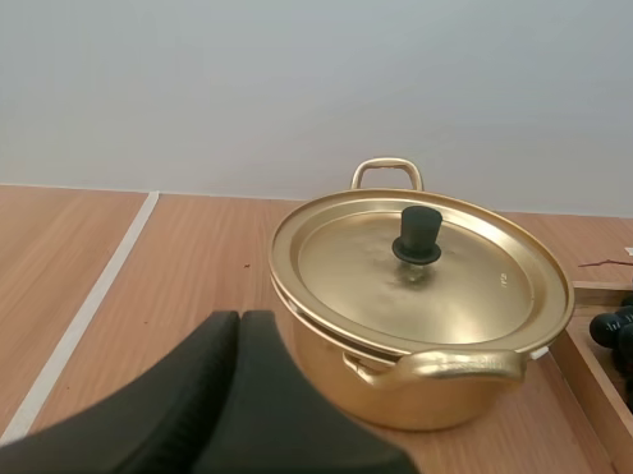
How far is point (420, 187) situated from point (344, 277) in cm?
13.2

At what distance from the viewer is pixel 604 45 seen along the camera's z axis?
1.384 ft

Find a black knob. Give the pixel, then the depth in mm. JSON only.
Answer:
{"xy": [417, 233], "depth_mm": 281}

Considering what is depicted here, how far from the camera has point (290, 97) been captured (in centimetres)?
44.8

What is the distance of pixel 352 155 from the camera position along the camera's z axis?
480mm

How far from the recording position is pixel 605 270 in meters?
0.431

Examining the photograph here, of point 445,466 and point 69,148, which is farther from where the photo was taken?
point 69,148

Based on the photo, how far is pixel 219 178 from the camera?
19.44 inches

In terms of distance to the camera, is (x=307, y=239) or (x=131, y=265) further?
(x=131, y=265)

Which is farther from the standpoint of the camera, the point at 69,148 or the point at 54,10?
the point at 69,148

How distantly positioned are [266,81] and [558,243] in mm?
306

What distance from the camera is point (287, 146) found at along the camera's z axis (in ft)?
1.558

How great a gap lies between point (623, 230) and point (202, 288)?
1.329ft

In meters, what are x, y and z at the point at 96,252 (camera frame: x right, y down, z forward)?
(-0.182, 0.013, 0.406)

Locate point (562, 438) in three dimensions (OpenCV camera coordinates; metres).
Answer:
(0.136, 0.112, 0.282)

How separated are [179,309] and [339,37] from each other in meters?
0.260

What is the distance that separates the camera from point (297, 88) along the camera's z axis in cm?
44.4

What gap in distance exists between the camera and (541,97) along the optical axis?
447 millimetres
